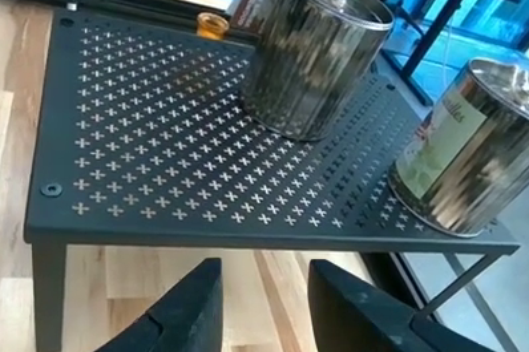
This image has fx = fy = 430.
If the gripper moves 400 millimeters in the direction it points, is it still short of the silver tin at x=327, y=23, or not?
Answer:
No
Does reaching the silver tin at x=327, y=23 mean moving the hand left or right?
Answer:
right
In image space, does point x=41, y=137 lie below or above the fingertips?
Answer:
Above
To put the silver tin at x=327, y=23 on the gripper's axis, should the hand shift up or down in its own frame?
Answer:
Up
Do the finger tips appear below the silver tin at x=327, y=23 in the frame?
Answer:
Yes
